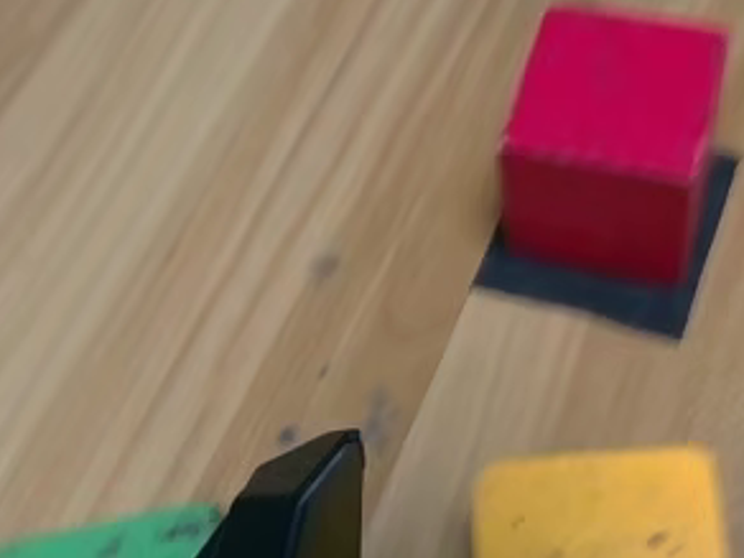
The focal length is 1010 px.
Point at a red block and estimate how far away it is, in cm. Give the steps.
Position in the image: (607, 143)
Edge pixels: (587, 268), (628, 17)
Span in the image = √((628 − 587)² + (268 − 17)²) = 254 px
Real span ≈ 5.2 cm
Depth = focal length × real span / span in the image = 1010 × 5.2 / 254 = 20.7 cm
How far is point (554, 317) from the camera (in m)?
0.224
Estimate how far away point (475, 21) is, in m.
0.264
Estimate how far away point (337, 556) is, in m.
0.106
